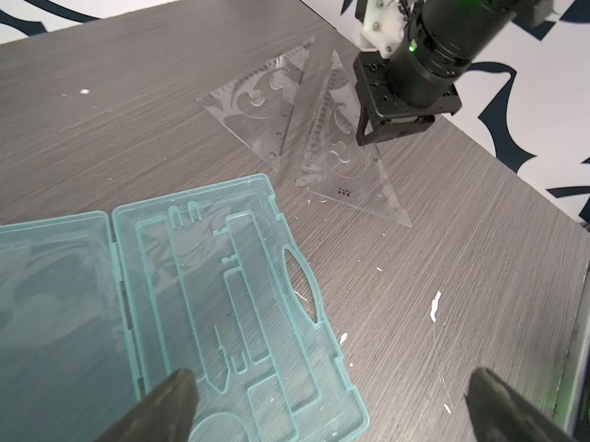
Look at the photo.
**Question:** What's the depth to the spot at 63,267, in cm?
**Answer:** 26.5 centimeters

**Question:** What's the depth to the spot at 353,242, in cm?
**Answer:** 32.6 centimeters

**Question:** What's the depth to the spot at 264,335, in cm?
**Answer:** 26.4 centimeters

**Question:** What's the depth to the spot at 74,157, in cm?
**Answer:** 31.9 centimeters

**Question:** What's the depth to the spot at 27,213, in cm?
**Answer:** 28.3 centimeters

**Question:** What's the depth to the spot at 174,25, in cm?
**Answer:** 45.6 centimeters

